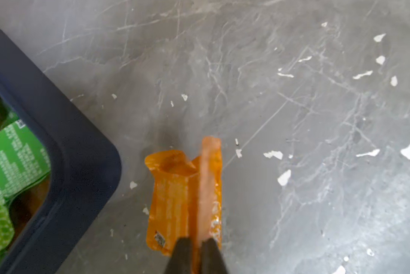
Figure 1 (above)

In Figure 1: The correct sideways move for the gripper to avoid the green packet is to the right.
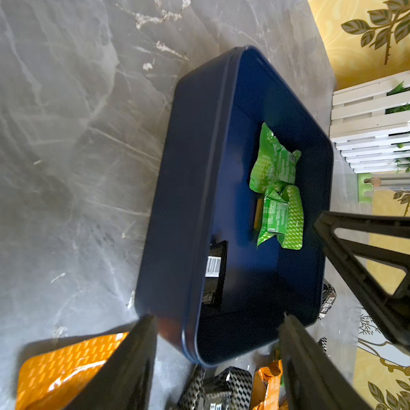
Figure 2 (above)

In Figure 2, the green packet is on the right.
